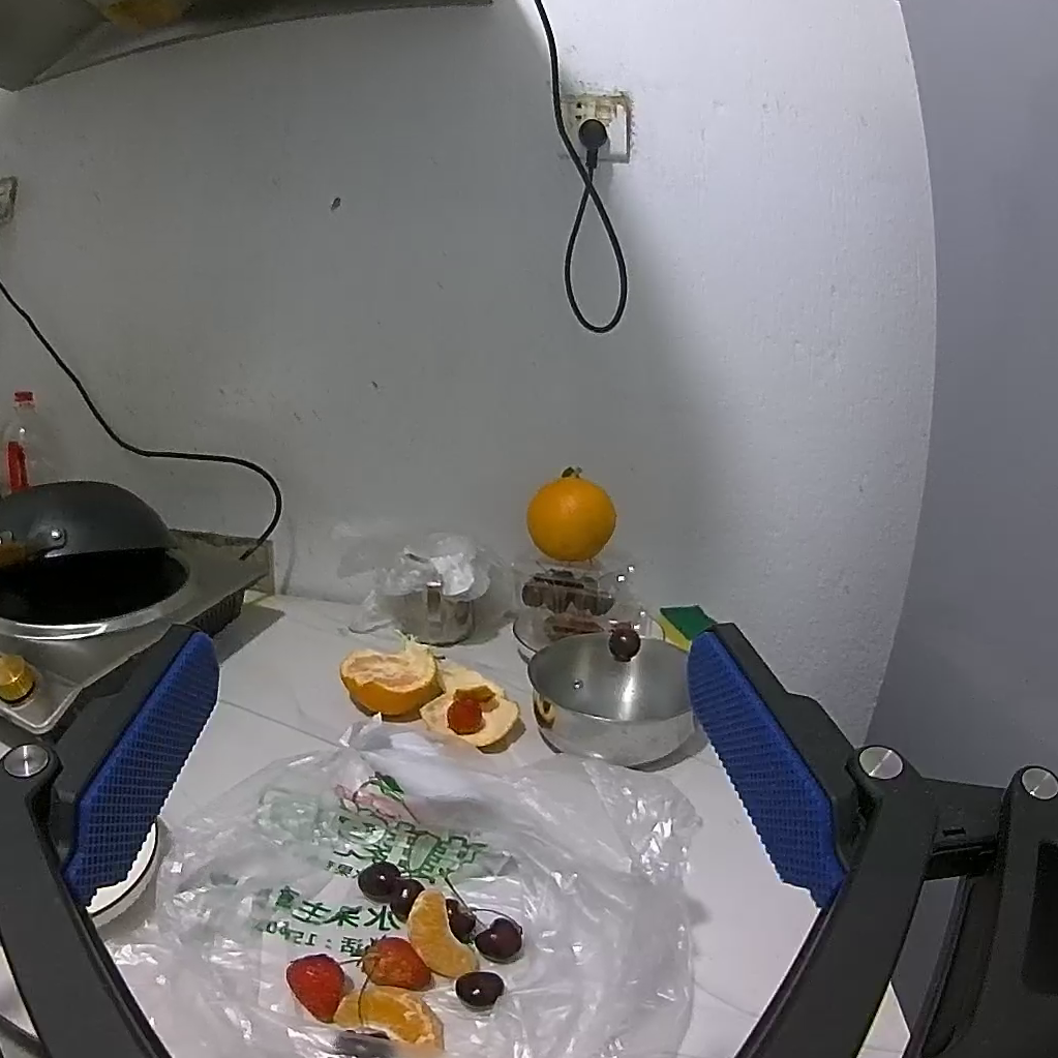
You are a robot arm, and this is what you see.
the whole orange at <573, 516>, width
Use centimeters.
9.1
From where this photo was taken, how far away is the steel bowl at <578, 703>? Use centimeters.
52.2
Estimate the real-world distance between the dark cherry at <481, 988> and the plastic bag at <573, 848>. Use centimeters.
10.3
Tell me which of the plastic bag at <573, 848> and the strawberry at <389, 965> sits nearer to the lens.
strawberry
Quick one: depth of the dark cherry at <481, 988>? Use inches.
10.0
